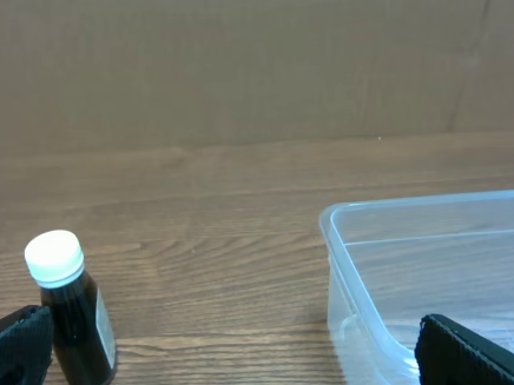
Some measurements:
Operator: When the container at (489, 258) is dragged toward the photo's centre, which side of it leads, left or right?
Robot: left
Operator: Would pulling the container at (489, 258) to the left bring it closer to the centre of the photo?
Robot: yes
